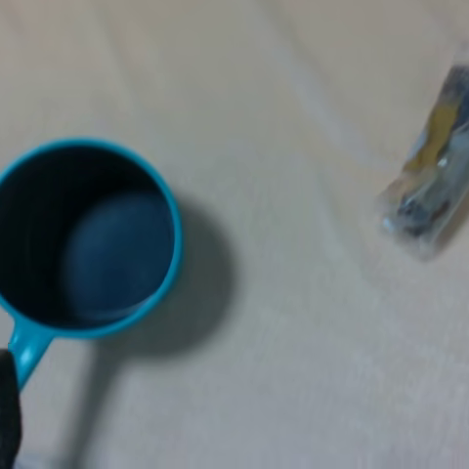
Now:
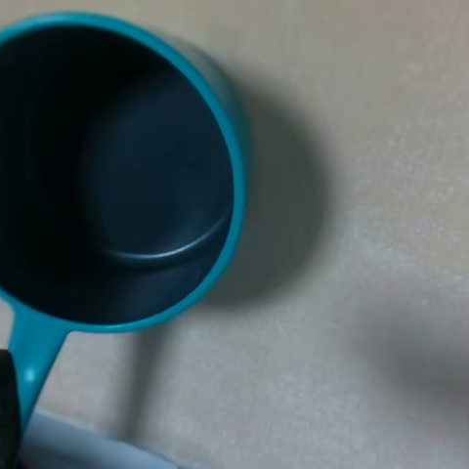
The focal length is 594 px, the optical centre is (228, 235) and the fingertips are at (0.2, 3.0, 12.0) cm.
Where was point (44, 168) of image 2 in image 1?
[40, 246]
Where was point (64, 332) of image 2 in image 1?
[50, 337]
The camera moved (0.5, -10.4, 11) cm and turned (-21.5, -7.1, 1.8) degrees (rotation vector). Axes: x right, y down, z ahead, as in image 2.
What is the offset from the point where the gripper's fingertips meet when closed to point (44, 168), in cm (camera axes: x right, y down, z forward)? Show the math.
In image 1: (40, 246)
Lens distortion: small
Without the rotation = (40, 246) rotated by (21.5, 7.1, -1.8) degrees = (107, 22)
Parallax in y = 22 - 168 = -146 px
Pixels from centre = 22 - 235 = -213 px
Depth = (focal length * move down - pixels from centre * move ahead) / parallax = (594 * (-10.4) - (-213) * 11) / (-146) = (-6177.6 - (-2343)) / (-146) = -3834.6 / (-146) = 26.3 cm
Right of the camera = (x - centre x) * depth / focal length = (44 - 228) * 26.3 / 594 = -8.1 cm
Down from the camera = (y - centre y) * depth / focal length = (168 - 235) * 26.3 / 594 = -3.0 cm
From the fingertips = (right, down, depth) - fingertips = (-8.1, -3.0, 26.3) - (0.2, 3.0, 12.0) = (-8.3, -6.0, 14.3) cm
Would closing now pinch that exact spot? no
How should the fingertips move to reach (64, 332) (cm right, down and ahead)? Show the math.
In image 1: (50, 337)
Lens distortion: small
Without the rotation = (50, 337) rotated by (21.5, 7.1, -1.8) degrees = (127, 116)
Parallax in y = 116 - 332 = -216 px
Pixels from centre = 116 - 235 = -119 px
Depth = (focal length * move down - pixels from centre * move ahead) / parallax = (594 * (-10.4) - (-119) * 11) / (-216) = (-6177.6 - (-1309)) / (-216) = -4868.6 / (-216) = 22.5 cm
Right of the camera = (x - centre x) * depth / focal length = (64 - 228) * 22.5 / 594 = -6.2 cm
Down from the camera = (y - centre y) * depth / focal length = (332 - 235) * 22.5 / 594 = 3.7 cm
From the fingertips = (right, down, depth) - fingertips = (-6.2, 3.7, 22.5) - (0.2, 3.0, 12.0) = (-6.4, 0.7, 10.5) cm
Would closing now pinch that exact spot? no
